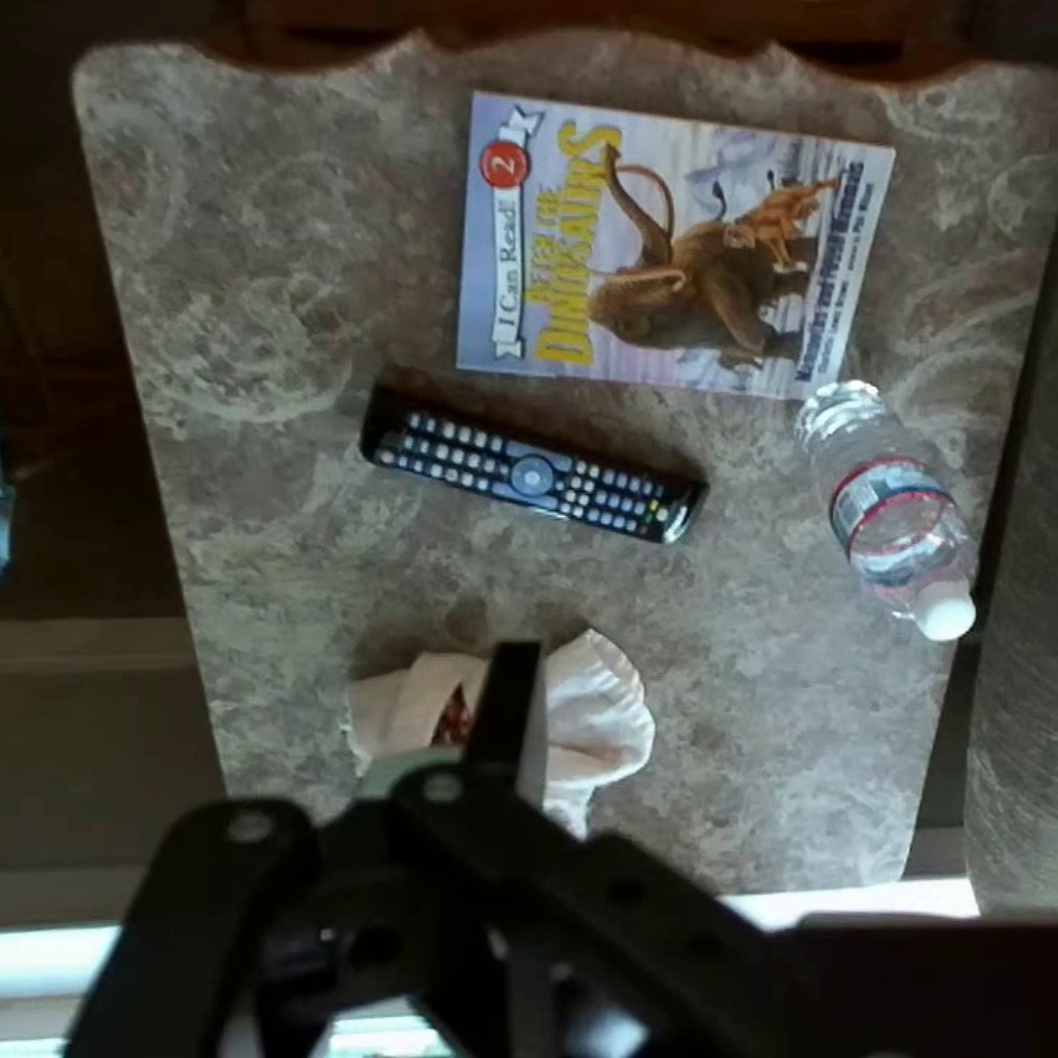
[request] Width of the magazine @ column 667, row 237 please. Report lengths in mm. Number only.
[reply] 150
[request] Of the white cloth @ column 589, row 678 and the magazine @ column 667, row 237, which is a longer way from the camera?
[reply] white cloth
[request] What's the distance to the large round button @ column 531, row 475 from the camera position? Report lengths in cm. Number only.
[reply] 64.1
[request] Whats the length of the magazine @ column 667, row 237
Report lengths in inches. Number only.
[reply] 8.9
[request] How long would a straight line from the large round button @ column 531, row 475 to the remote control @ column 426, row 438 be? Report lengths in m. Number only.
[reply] 0.064
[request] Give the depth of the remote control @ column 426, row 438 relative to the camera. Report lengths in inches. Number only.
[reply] 24.8
